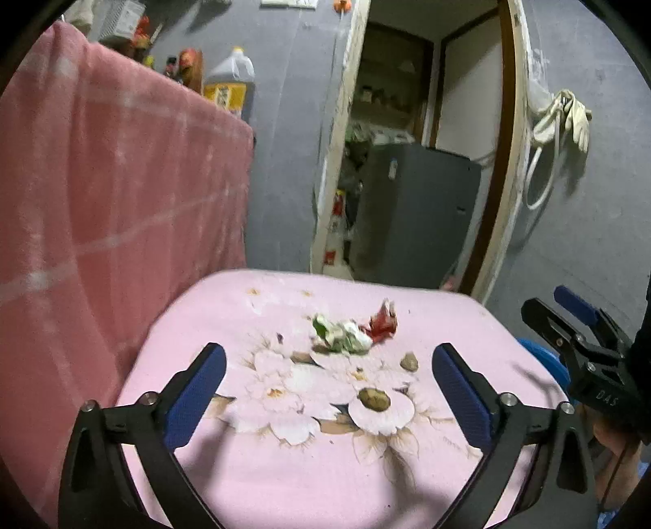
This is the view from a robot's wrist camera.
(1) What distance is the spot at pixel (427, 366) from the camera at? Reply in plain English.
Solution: 8.8 inches, roughly.
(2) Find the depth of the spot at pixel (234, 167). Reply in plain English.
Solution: Looks like 16.7 inches.
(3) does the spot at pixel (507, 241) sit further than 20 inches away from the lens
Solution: Yes.
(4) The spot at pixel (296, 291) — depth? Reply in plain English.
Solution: The spot at pixel (296, 291) sits about 12.4 inches away.
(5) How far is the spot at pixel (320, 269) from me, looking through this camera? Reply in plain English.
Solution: I'd say 31.4 inches.
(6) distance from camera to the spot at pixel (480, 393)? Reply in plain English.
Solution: Close to 2.5 inches.
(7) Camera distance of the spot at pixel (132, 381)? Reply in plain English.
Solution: Approximately 5.6 inches.
